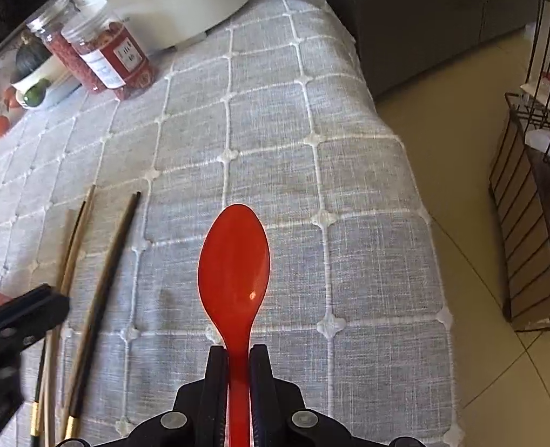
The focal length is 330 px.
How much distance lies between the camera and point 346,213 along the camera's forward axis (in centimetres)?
21.5

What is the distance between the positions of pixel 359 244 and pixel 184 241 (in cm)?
12.5

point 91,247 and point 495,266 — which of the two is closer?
point 91,247

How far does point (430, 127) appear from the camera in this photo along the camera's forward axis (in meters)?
0.592

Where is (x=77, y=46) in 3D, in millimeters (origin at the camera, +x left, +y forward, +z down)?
(198, 270, -196)

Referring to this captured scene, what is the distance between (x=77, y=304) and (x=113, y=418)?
10.4cm

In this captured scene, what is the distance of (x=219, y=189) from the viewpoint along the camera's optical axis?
0.826 feet

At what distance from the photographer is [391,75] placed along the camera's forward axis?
1.912ft

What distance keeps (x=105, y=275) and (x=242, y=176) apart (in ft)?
0.443

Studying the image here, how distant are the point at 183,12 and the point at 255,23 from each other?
0.084 metres

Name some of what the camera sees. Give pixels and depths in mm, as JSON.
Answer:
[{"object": "chopsticks", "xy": [97, 301], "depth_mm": 230}, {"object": "red plastic spoon", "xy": [235, 258], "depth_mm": 126}, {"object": "fruit bowl", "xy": [38, 85], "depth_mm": 332}]

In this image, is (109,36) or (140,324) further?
(109,36)

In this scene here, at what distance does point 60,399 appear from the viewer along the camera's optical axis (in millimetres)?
202

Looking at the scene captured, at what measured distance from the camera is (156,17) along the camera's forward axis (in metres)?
0.309

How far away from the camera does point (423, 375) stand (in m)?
0.158

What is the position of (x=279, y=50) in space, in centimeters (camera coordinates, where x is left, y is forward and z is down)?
(-0.9, 31.1, -17.9)

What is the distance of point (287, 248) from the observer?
216 millimetres
